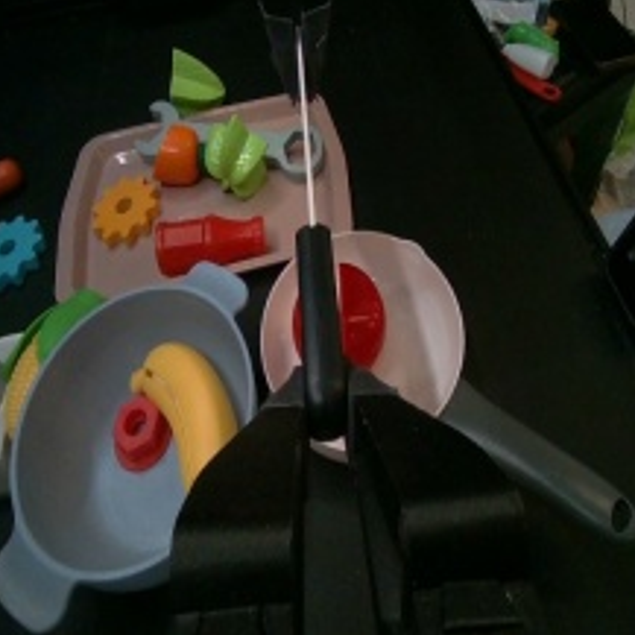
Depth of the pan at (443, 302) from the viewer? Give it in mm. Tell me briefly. The camera is 265 millimetres from the pan at (443, 302).
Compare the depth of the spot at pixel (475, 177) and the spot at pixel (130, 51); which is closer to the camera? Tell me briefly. The spot at pixel (475, 177) is closest.
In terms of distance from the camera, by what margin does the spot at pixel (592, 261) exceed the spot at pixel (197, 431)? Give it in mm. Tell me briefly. The gap is 74 millimetres.
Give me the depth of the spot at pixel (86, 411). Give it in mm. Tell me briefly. 251 millimetres, roughly.
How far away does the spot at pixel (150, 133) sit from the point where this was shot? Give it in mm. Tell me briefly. Somewhere near 386 millimetres.
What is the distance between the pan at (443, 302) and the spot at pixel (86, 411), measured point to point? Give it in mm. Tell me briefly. About 205 millimetres, straight-line.
